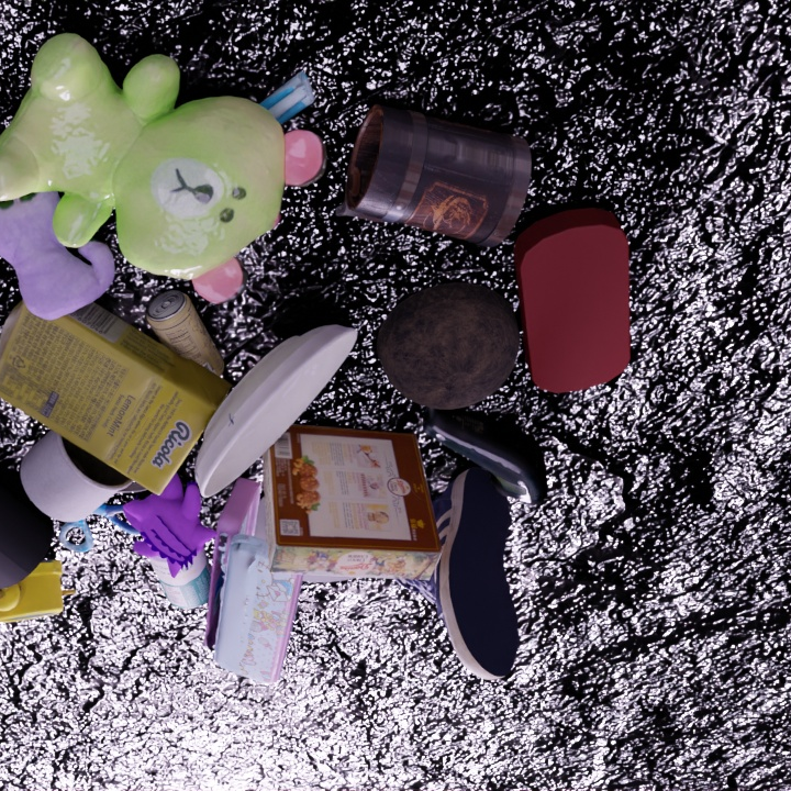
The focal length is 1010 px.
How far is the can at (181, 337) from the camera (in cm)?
83.1
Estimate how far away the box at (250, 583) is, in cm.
100.6
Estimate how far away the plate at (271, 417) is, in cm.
82.0
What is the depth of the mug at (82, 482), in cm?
90.5
